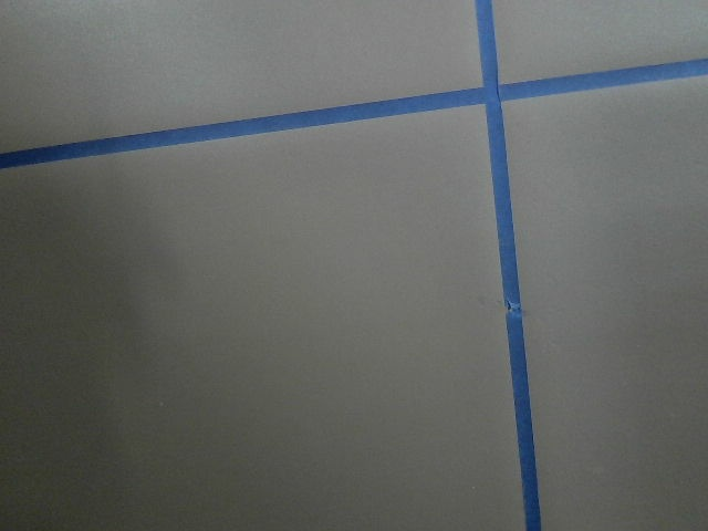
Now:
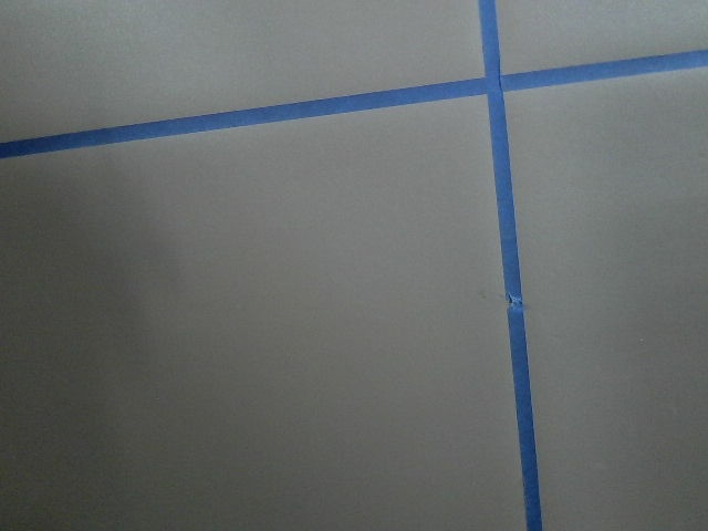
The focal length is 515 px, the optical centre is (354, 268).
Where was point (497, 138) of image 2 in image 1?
[495, 147]
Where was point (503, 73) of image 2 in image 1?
[501, 83]
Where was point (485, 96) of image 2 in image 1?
[483, 106]
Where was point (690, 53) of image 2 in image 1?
[686, 63]
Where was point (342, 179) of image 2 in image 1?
[343, 187]
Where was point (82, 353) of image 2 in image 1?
[87, 359]
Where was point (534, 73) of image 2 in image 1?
[532, 83]
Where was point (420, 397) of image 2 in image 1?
[421, 402]
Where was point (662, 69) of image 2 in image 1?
[657, 78]
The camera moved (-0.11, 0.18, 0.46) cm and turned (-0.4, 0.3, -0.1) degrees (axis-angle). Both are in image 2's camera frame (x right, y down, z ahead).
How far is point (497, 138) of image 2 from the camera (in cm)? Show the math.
Same point in image 1: (495, 147)
Lens distortion: small
Without the rotation = (495, 147) rotated by (0.4, -0.3, 0.1) degrees = (493, 144)
Disparity in y = 144 - 138 = 6 px, too small to triangulate
Estimated depth ~ 31.8 cm
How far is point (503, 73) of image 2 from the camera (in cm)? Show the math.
Same point in image 1: (501, 83)
Lens distortion: small
Without the rotation = (501, 83) rotated by (0.4, -0.3, 0.1) degrees = (499, 79)
Disparity in y = 79 - 73 = 6 px, too small to triangulate
Estimated depth ~ 31.4 cm
